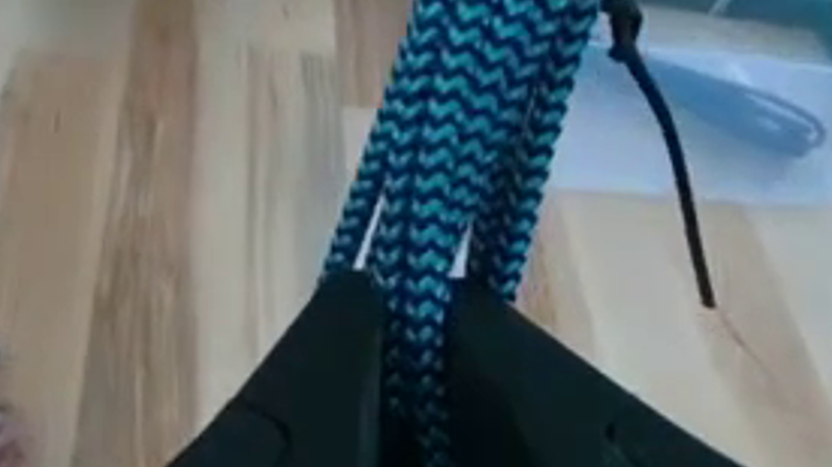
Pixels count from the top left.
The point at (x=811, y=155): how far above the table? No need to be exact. 30 mm.
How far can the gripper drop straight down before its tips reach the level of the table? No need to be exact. 182 mm.
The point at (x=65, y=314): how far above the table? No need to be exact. 0 mm.
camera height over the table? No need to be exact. 270 mm.
